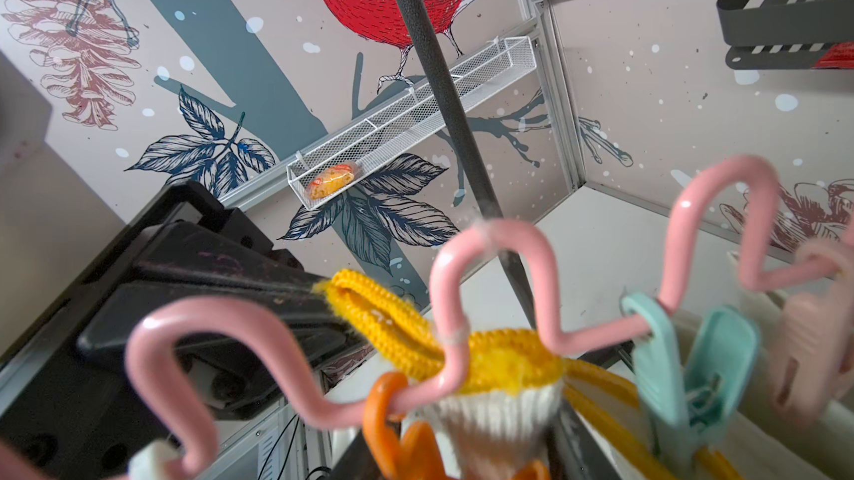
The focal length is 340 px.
For alignment with the orange peg at column 424, row 466, the direction of travel is left.
